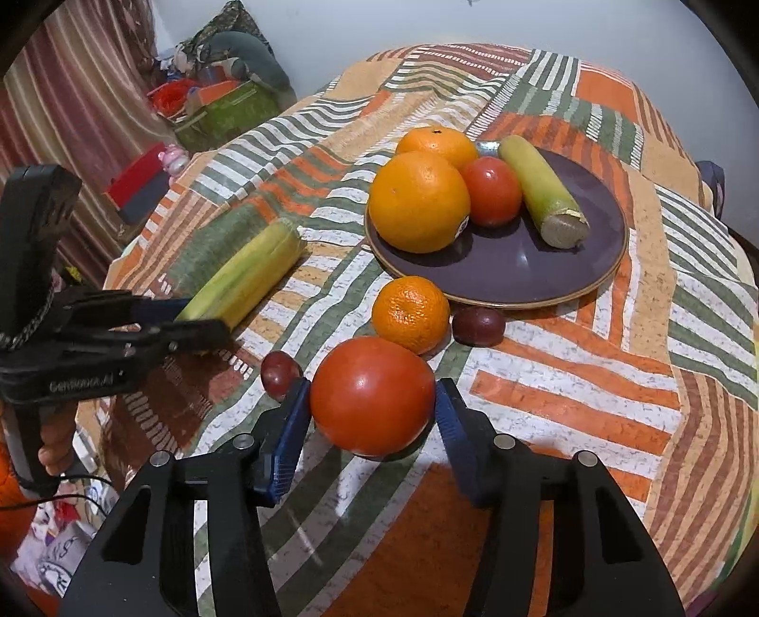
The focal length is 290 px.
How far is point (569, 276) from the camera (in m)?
0.135
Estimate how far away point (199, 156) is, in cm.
32.4
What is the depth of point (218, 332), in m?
0.152
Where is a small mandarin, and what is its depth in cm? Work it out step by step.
Location: (411, 312)
Endpoints: (377, 295), (448, 330)
Span in the image = sqrt((448 - 377)^2 + (330 - 295)^2) = 79 px
Real span: about 3.6 cm
Depth = focal length * real span / span in the image = 290 * 3.6 / 79 = 13.2 cm
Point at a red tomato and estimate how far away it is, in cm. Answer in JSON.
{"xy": [373, 395], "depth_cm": 9.6}
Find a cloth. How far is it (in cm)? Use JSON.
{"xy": [592, 379], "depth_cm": 10.7}
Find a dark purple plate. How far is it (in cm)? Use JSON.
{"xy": [521, 265], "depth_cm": 16.0}
